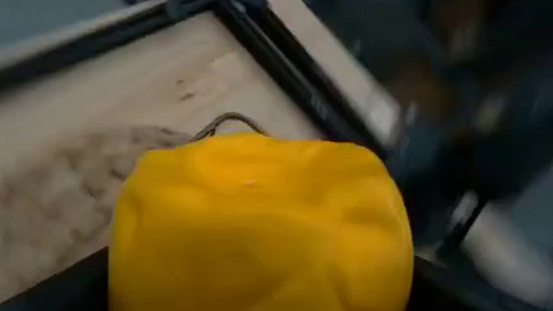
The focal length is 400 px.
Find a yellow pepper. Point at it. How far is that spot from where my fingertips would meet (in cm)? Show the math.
Where the fingertips would meet: pixel (255, 265), depth: about 11.0 cm
Yellow pepper: pixel (262, 251), depth: about 7.6 cm
Ahead = object depth - fingertip depth = 7.6 - 11.0 = -3.4 cm
Right of the fingertips: about -0.2 cm
Down from the fingertips: about -0.8 cm
Distance = sqrt(ahead^2 + right^2 + down^2) = sqrt((-3.4)^2 + (-0.2)^2 + (-0.8)^2) = 3.5 cm
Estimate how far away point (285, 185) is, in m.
0.09
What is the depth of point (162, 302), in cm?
8.2
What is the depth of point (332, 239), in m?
0.08
